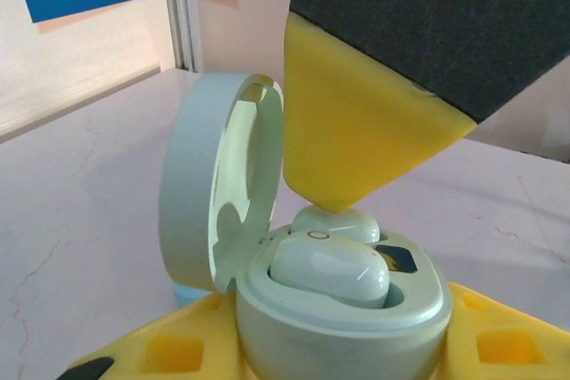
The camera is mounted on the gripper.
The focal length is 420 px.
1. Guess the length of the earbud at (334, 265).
20 millimetres
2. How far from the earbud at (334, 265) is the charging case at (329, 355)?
14 millimetres
